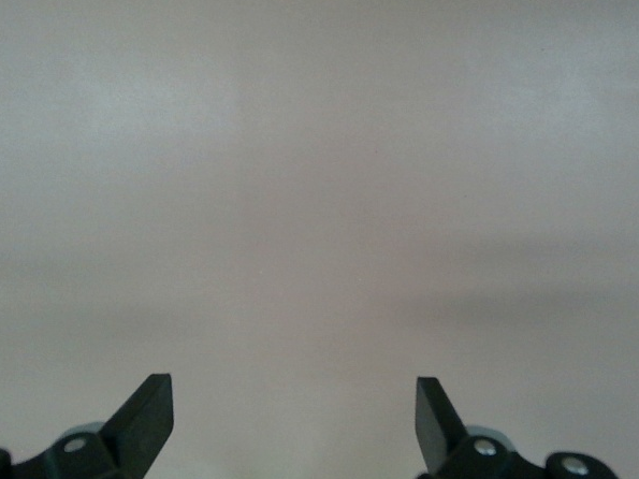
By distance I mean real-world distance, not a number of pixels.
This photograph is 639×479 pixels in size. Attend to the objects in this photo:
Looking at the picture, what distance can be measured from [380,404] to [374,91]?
0.428m

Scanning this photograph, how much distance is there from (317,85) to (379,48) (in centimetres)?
8.7

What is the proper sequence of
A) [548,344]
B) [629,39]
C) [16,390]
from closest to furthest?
[629,39] < [548,344] < [16,390]

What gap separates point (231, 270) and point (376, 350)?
0.750 feet

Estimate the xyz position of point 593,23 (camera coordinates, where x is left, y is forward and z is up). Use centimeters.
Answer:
(-32.7, 48.5, 25.9)

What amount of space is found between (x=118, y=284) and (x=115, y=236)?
66mm

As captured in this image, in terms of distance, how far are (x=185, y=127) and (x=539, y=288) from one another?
0.511 m

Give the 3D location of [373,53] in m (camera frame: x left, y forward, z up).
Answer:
(-0.065, 0.501, 0.227)

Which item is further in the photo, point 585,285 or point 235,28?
point 585,285

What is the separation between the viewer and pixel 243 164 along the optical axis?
53.4 cm

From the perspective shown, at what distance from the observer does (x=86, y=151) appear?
21.15 inches

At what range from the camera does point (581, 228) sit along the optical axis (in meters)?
0.534

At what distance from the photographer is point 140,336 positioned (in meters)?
0.587

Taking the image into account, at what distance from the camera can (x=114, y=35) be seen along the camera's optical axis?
507mm

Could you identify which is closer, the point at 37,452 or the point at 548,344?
the point at 548,344

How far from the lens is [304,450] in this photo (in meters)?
0.615

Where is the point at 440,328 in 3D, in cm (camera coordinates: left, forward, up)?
(-16.7, 56.9, -12.2)

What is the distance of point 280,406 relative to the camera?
60.2 cm

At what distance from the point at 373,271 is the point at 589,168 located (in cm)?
30.4

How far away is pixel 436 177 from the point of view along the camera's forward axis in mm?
529

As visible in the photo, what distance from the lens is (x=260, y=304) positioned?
22.48 inches

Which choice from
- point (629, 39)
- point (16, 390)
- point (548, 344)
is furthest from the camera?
point (16, 390)
